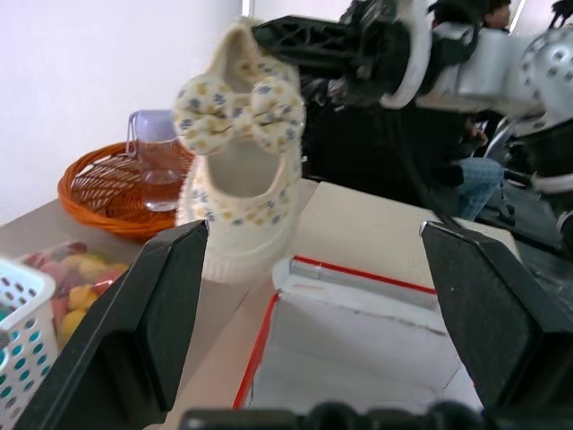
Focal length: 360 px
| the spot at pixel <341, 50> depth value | 0.215 meters |
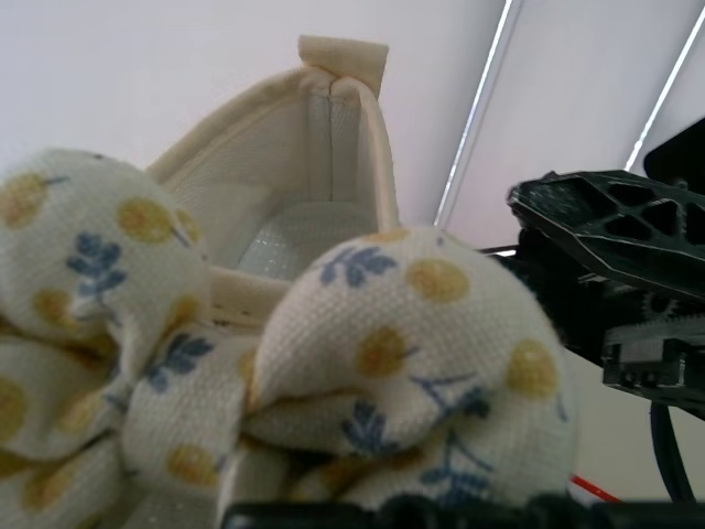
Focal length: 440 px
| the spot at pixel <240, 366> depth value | 0.063 meters |
